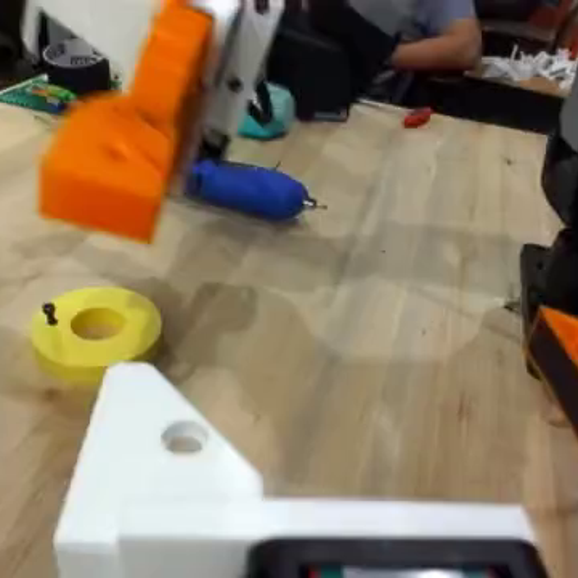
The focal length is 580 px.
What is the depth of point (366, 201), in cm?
64.7
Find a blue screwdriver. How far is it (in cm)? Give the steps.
Pixel: (248, 187)
Opposite edges: (245, 213), (258, 166)
Size in the image = √((258 − 245)² + (213 − 166)²) = 49 px
True size ≈ 4.7 cm
Depth = focal length × true size ÷ size in the image = 580 × 4.7 ÷ 49 = 55.6 cm
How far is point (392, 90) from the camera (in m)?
1.54
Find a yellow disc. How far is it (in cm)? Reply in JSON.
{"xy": [97, 329], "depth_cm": 42.6}
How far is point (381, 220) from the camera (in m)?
0.61
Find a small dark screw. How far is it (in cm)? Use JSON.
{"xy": [50, 315], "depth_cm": 40.0}
